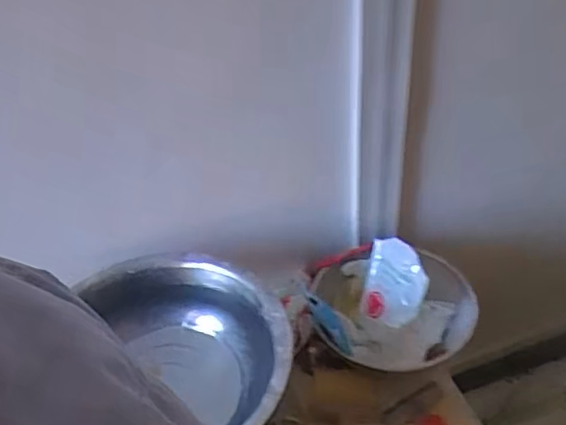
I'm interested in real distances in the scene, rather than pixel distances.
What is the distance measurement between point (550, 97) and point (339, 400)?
550 millimetres

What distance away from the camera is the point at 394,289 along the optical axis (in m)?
0.870

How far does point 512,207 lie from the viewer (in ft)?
3.789

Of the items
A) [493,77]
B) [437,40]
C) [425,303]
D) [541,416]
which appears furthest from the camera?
[541,416]

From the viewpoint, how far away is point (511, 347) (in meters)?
1.435

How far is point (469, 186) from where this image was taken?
109.1cm

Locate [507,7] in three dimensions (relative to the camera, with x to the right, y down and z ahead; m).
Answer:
(0.247, -0.224, 0.665)

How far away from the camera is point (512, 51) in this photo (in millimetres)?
771

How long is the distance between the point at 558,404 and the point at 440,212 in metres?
0.616

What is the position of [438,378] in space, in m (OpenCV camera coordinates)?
(0.235, 0.251, 0.892)

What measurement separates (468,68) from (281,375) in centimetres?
46.5

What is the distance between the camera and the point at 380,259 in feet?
2.958

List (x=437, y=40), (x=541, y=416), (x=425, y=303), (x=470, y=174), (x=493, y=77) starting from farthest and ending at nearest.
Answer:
(x=541, y=416) > (x=470, y=174) > (x=425, y=303) > (x=493, y=77) > (x=437, y=40)

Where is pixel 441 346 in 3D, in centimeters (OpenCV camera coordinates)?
(23.8, 20.2, 89.1)

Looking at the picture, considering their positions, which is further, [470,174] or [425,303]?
[470,174]

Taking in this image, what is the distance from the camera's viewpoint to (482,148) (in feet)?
3.279

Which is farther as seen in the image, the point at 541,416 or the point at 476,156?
the point at 541,416

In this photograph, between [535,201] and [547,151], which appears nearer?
[547,151]

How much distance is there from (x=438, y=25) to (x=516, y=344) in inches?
39.10

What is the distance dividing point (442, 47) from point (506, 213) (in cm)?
51.7

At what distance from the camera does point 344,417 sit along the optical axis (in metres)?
0.853

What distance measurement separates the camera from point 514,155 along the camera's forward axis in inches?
40.17

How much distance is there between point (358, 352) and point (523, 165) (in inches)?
17.93
